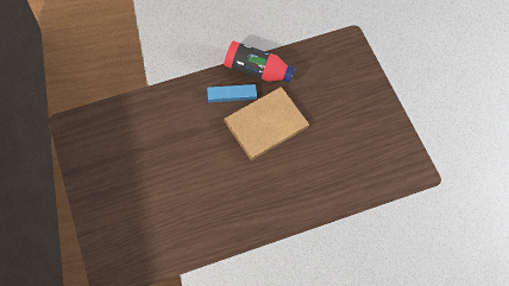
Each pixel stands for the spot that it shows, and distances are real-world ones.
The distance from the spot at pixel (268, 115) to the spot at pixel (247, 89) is 6 centimetres.
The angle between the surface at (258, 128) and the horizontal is 0°.
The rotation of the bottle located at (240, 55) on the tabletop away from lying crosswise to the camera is 20°.
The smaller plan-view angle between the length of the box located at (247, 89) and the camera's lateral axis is 6°.
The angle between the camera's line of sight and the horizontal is 68°.
